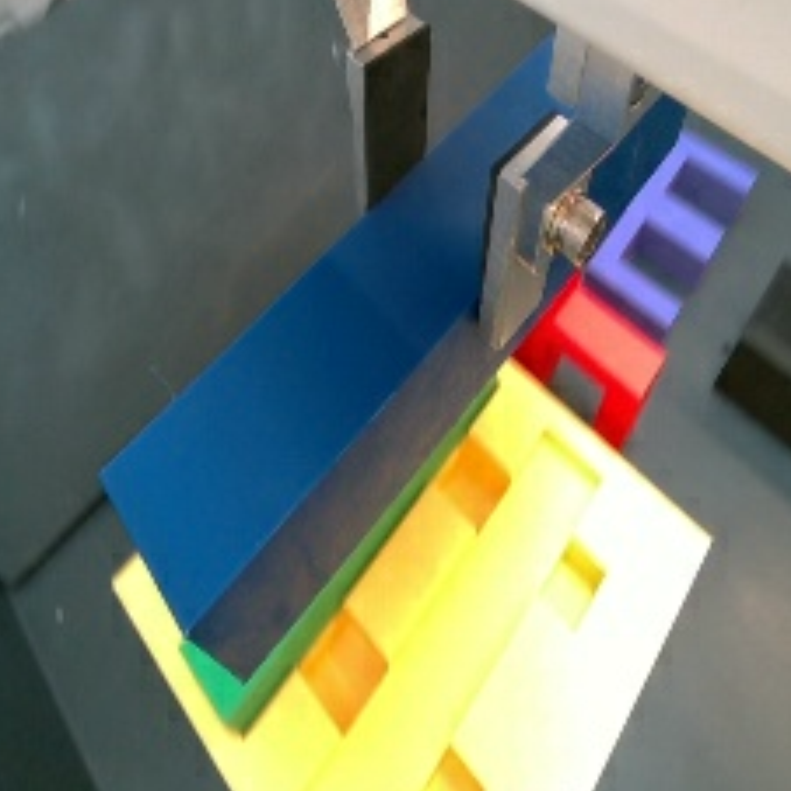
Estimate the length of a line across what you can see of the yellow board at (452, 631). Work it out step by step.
True size ≈ 25.5 cm
Opposite edges: (215, 756), (678, 514)
Size in the image = √((678 − 215)² + (756 − 514)²) = 522 px
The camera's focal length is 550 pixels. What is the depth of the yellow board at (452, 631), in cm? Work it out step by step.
Distance = focal length × true size / size in the image = 550 × 25.5 / 522 = 26.9 cm
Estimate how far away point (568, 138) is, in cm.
11.7
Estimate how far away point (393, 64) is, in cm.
14.3
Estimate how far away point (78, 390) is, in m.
0.358
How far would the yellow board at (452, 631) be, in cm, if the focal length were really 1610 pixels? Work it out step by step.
Distance = focal length × true size / size in the image = 1610 × 25.5 / 522 = 78.6 cm
